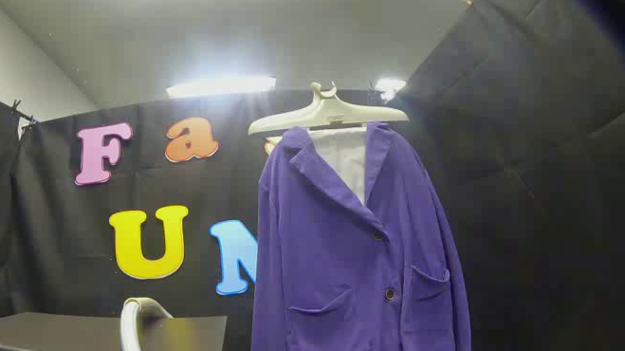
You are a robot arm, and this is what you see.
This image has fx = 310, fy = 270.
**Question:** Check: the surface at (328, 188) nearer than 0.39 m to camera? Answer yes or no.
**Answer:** no

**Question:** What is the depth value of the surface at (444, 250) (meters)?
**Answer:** 0.573

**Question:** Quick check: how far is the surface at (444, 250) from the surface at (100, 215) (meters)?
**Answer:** 1.137

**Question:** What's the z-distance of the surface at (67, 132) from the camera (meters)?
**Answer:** 1.064

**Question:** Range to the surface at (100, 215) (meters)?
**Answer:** 0.964

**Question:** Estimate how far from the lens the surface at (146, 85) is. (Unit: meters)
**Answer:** 2.806

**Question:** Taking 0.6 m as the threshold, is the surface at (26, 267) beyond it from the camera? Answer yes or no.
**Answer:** yes

